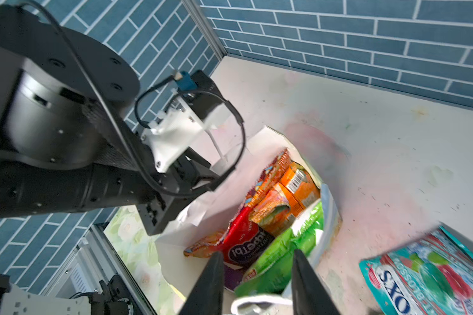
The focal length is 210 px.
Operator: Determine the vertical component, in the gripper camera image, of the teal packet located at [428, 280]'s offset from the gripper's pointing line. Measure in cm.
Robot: 24.0 down
